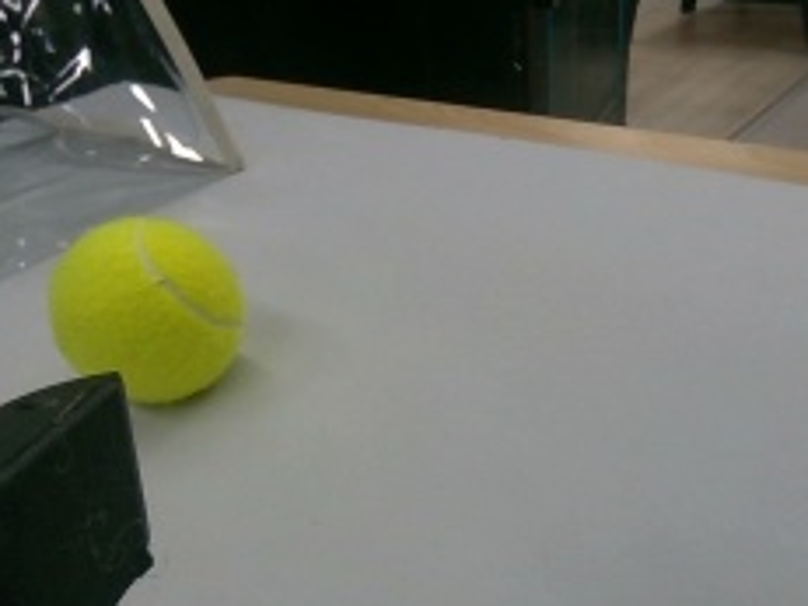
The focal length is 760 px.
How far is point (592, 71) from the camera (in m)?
1.914
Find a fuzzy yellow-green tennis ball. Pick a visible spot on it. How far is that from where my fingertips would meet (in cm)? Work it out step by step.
Where the fingertips would meet: at (516, 471), depth ≈ 11.2 cm
Fuzzy yellow-green tennis ball: at (145, 292), depth ≈ 24.8 cm
Ahead = object depth − fingertip depth = 24.8 − 11.2 = 13.6 cm
Right of the fingertips ≈ -11.1 cm
Down from the fingertips ≈ -4.9 cm
Straight-line distance = √(ahead² + right² + down²) = √(13.6² + (-11.1)² + (-4.9)²) = 18.2 cm
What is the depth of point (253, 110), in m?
0.572
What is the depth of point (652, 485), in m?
0.232
